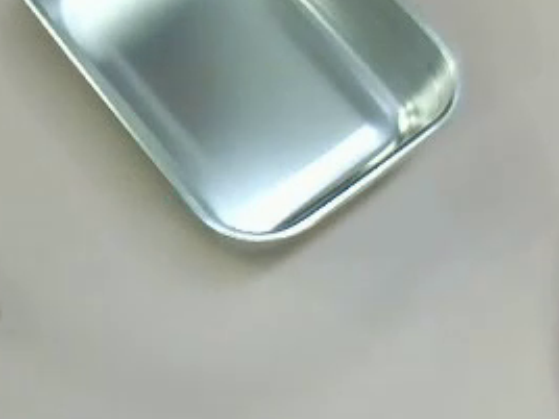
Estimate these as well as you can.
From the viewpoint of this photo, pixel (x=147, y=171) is 16.3 in away.
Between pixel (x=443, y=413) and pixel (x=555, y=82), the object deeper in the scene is pixel (x=555, y=82).
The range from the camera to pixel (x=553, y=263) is 17.4 in.
